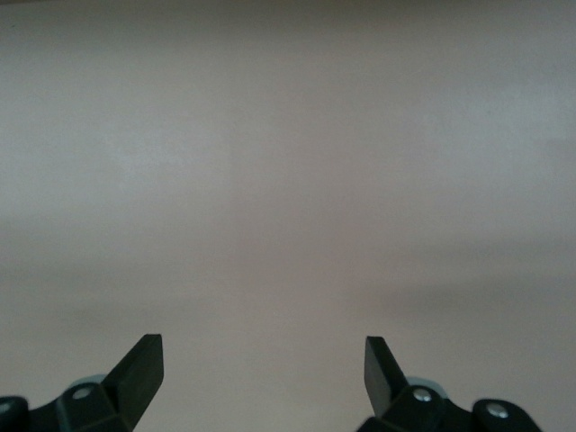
**what depth is the spot at pixel <282, 139> at
A. 20.6 inches
B. 41.4 inches
C. 166.8 inches
D. 83.1 inches**
A

**Find the depth of the spot at pixel <562, 396>.
A. 21.2 inches
B. 40.6 inches
C. 11.0 inches**
A

**What is the Euclidean distance between the spot at pixel <450, 291> and the spot at pixel <287, 22>?
A. 12.5 inches
B. 18.6 inches
C. 27.6 inches
D. 41.1 inches**
B

**What's the distance to the spot at pixel <450, 291> from the camera position?
A. 4.0 inches
B. 7.0 inches
C. 12.1 inches
D. 20.9 inches**
D

**Camera-to-spot at pixel <241, 72> range?
A. 20.4 inches
B. 85.6 inches
C. 53.0 inches
D. 32.9 inches**
A

**Estimate how far from the lens the spot at pixel <284, 56> is.
A. 20.1 inches
B. 12.6 inches
C. 7.8 inches**
A

**does the camera sit more than 8 inches from the spot at pixel <409, 26>
A. Yes
B. No**
A

